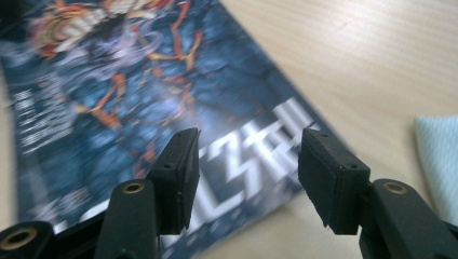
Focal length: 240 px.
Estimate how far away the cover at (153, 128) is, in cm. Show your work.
Physical size ~ 21.9 cm
Endpoints: (15, 128), (327, 128)
Apparent size = 327 - 15 = 312 px
Depth = focal length * physical size / apparent size = 240 * 21.9 / 312 = 16.8 cm
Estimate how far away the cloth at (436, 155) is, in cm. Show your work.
Physical size ~ 5.3 cm
Endpoints: (436, 117), (436, 207)
Apparent size = 207 - 117 = 90 px
Depth = focal length * physical size / apparent size = 240 * 5.3 / 90 = 14.1 cm
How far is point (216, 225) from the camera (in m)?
0.132
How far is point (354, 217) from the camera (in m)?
0.070
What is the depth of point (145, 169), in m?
0.145
